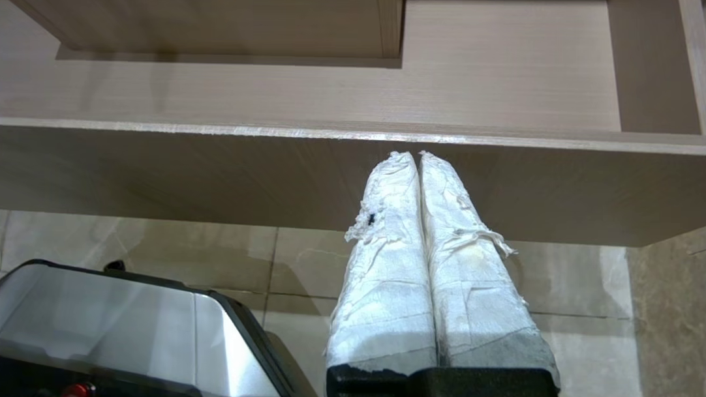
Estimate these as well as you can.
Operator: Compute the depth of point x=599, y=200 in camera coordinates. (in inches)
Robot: about 11.8in
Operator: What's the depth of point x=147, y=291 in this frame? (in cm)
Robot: about 44.9cm
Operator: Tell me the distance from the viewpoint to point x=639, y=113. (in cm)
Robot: about 39.9cm
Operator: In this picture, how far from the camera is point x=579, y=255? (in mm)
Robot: about 598mm
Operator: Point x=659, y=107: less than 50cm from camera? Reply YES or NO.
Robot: YES
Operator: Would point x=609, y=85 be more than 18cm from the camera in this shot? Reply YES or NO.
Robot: YES
